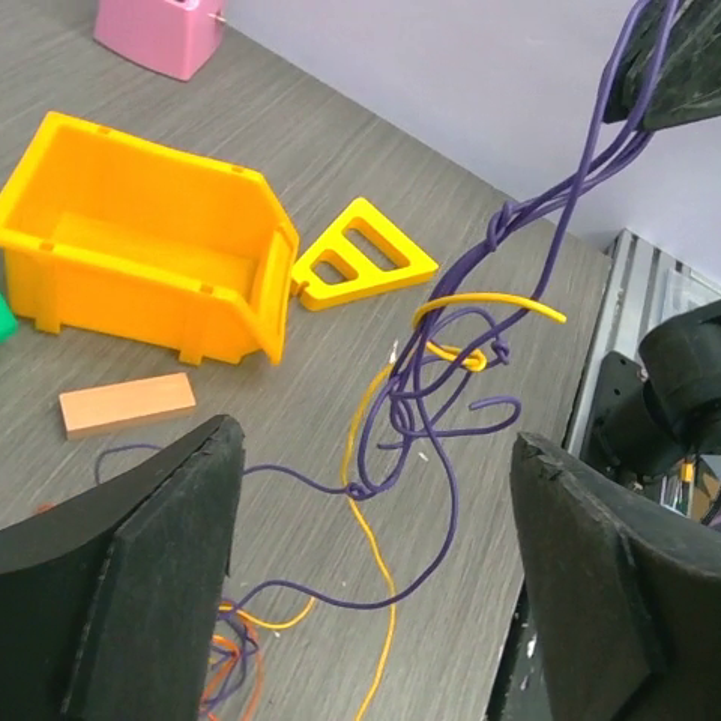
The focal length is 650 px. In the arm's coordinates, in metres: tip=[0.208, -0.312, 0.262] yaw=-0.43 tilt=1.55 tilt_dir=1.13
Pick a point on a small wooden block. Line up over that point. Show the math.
Small wooden block: pixel (114, 406)
Spot straight below the gripper: (219, 686)
Offset right in the image ~ -0.088 m
Offset up in the image ~ 0.143 m
Image right, in the arm's axes = (cos(yaw), sin(yaw)) = (cos(-0.43), sin(-0.43)) = (0.909, -0.417)
Image up, in the arm's axes = (-sin(yaw), cos(yaw)) = (0.417, 0.909)
Move = offset right * image right + offset up * image up = -0.088 * (0.909, -0.417) + 0.143 * (0.417, 0.909) = (-0.020, 0.167) m
Target = tip + move = (0.208, -0.312) + (-0.020, 0.167) = (0.188, -0.145) m
Distance to move = sqrt((-0.020)**2 + 0.167**2) = 0.168 m
Lined up before the move (within 0.02 m)? 0.168 >= 0.02, so no
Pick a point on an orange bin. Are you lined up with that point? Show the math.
Orange bin: pixel (141, 232)
Spot straight below the gripper: (219, 686)
Offset right in the image ~ -0.107 m
Offset up in the image ~ 0.298 m
Image right, in the arm's axes = (cos(yaw), sin(yaw)) = (cos(-0.43), sin(-0.43)) = (0.909, -0.417)
Image up, in the arm's axes = (-sin(yaw), cos(yaw)) = (0.417, 0.909)
Move = offset right * image right + offset up * image up = -0.107 * (0.909, -0.417) + 0.298 * (0.417, 0.909) = (0.027, 0.316) m
Target = tip + move = (0.208, -0.312) + (0.027, 0.316) = (0.235, 0.004) m
Distance to move = sqrt(0.027**2 + 0.316**2) = 0.317 m
Lined up (within 0.02 m)? 0.317 >= 0.02, so no
